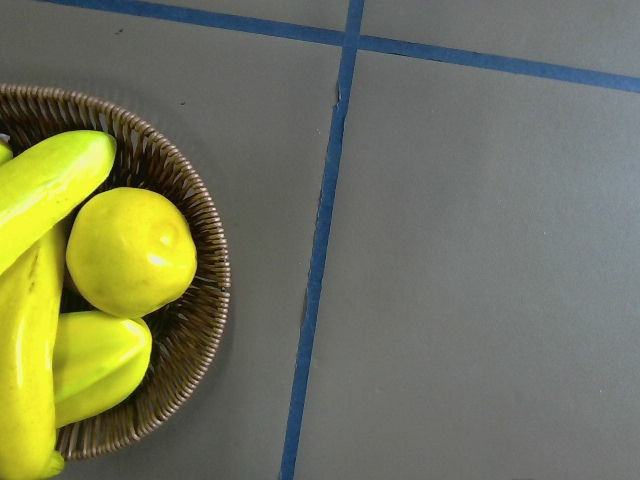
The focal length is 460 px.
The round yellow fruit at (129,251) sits 25.1 cm from the camera.
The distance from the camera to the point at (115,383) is 26.9 cm.
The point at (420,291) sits 33.3 cm from the camera.
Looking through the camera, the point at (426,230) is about 33.1 cm away.
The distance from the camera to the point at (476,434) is 34.0 cm.
